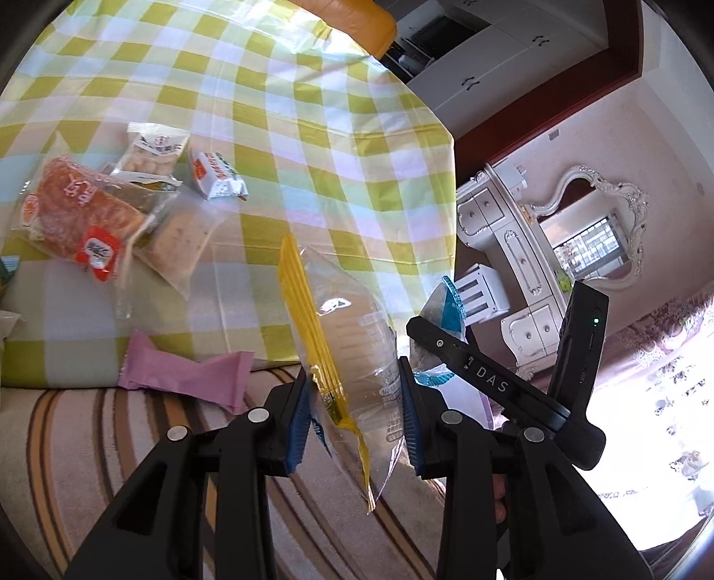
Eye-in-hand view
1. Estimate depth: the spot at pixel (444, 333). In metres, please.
0.195 metres.
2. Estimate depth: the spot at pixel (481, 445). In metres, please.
0.063 metres.
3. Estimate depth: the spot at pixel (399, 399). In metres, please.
0.103 metres.
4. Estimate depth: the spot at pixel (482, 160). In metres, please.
1.391 metres.
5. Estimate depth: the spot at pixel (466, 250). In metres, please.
1.914 metres.
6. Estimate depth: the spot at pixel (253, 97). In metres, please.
0.325 metres.
